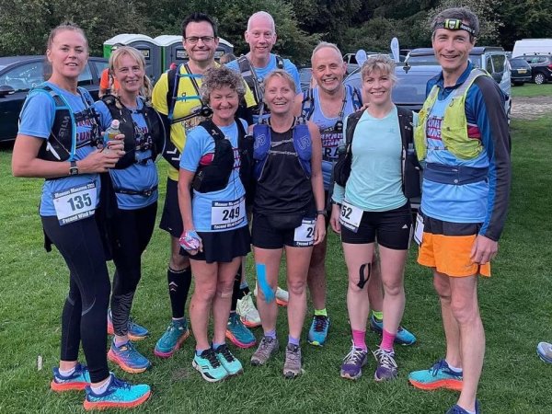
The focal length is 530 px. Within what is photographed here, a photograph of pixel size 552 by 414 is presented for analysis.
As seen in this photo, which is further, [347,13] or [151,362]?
[347,13]

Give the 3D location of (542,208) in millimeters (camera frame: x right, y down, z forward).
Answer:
(3367, 17, 6699)

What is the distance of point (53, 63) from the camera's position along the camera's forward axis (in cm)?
264

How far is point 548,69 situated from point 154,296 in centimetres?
2984

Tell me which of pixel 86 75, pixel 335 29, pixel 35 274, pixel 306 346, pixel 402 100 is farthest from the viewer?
pixel 335 29

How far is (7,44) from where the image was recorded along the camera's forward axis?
59.6 ft

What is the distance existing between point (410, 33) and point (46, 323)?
39459 mm

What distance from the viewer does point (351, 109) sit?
3.43m

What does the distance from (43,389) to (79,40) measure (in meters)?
1.97

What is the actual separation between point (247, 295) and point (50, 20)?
17.9m

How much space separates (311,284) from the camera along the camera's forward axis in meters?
3.76

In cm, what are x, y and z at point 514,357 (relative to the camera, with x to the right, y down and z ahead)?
(154, 97, 342)

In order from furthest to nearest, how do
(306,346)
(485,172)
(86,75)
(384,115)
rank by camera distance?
(86,75)
(306,346)
(384,115)
(485,172)

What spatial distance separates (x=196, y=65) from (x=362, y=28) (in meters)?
38.3

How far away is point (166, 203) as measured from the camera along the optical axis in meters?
3.37

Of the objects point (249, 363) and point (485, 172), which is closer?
point (485, 172)

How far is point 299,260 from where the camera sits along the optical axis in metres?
3.26

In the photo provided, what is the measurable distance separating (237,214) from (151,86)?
1.03m

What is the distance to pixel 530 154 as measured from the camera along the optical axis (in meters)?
10.0

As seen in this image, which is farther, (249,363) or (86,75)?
(86,75)

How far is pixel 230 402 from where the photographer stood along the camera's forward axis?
299 cm

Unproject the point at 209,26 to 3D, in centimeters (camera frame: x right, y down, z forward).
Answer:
(-42, -113, 331)

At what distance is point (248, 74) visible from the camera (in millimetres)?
3709
